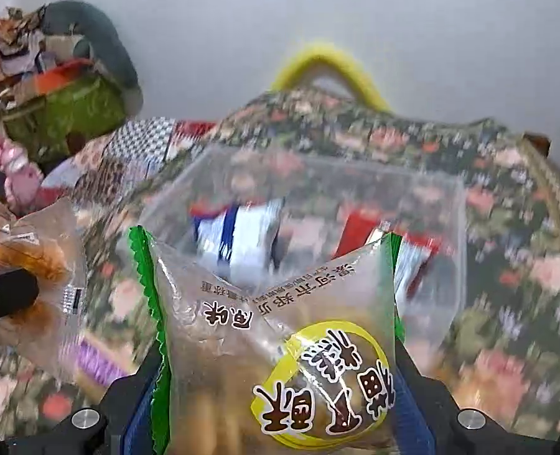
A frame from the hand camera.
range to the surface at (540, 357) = 240 mm.
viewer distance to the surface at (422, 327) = 226 mm.
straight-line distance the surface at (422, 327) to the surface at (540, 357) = 122 mm.
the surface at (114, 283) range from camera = 357 mm.
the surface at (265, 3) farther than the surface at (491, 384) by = 1074 mm.
